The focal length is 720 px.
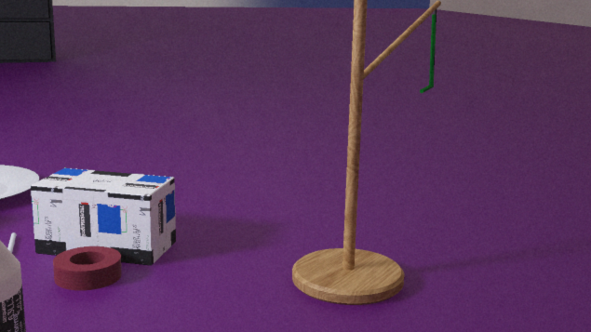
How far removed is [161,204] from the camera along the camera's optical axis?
0.73 meters

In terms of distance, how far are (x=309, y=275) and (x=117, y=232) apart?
196mm

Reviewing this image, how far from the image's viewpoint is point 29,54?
82.78 inches

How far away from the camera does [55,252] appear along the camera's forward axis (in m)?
0.73

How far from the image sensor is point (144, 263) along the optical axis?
716 mm

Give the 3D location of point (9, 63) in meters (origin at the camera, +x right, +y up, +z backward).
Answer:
(-0.817, 0.293, -2.083)

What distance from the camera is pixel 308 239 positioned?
0.80m

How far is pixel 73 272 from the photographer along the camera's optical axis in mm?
654

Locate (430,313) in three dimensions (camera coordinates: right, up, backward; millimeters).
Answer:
(118, -129, -628)

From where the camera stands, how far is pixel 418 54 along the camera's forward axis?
2.60 meters

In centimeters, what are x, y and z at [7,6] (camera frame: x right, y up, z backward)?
(-81.0, 44.8, -205.0)

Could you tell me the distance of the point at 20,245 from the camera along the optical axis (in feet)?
2.50

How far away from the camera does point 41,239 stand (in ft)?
2.41
